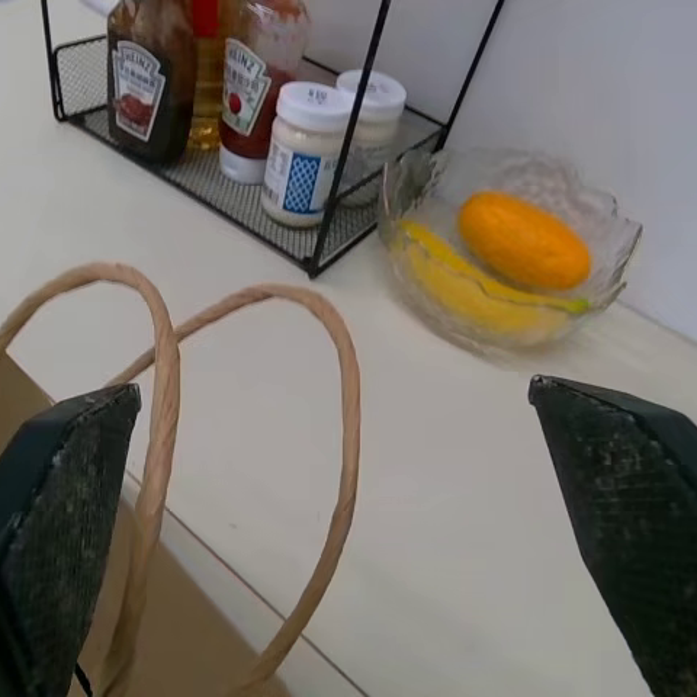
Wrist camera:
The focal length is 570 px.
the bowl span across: 18.7 centimeters
